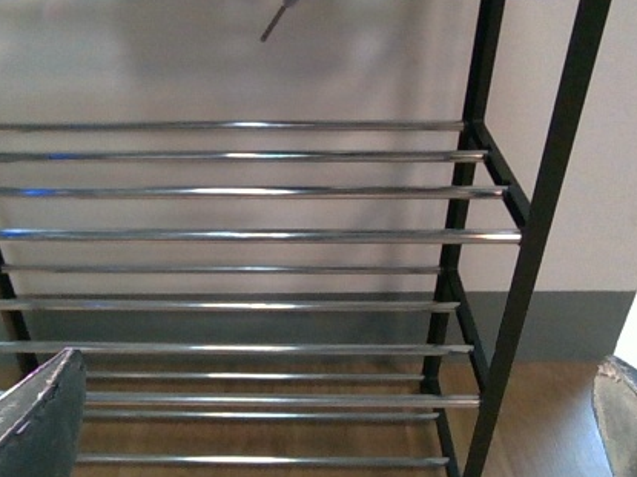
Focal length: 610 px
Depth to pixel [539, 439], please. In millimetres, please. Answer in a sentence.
The distance from the camera to pixel [539, 439] is 760 millimetres.

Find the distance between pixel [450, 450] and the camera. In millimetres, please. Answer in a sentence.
Pixel [450, 450] appears at a camera distance of 688 millimetres.

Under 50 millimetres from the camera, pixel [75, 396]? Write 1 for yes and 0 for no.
0

